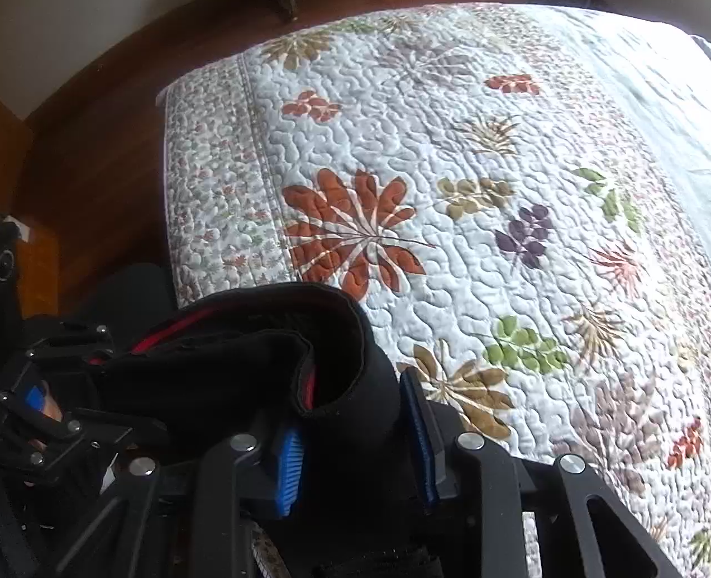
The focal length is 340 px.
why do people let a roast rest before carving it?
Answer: resting lets the juices settle back into the meat so it stays moist when cut.
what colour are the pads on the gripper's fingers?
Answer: blue
At what distance from the camera does pixel (610, 262) appear? Tell me briefly.
Answer: Pixel (610, 262) is at a depth of 0.34 meters.
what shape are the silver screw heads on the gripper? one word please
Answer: round
If you measured straight from the bed at (468, 143) to pixel (358, 146) with a ruler, what would you get? Answer in a sentence.
Answer: The real-world distance between the bed at (468, 143) and pixel (358, 146) is approximately 0.14 meters.
Depth-wise, which is further back, pixel (358, 146) or pixel (101, 336)? Answer in a sentence.
Answer: Of pixel (358, 146) and pixel (101, 336), the camera is farther from pixel (358, 146).
Quick check: how far is pixel (125, 270) from pixel (416, 433)? Tell me briefly.
Answer: The 3D distance between pixel (125, 270) and pixel (416, 433) comes to 0.46 meters.
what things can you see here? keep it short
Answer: a quilted leaf-print bedspread, black fabric with red trim, gripper jaws, wooden floor
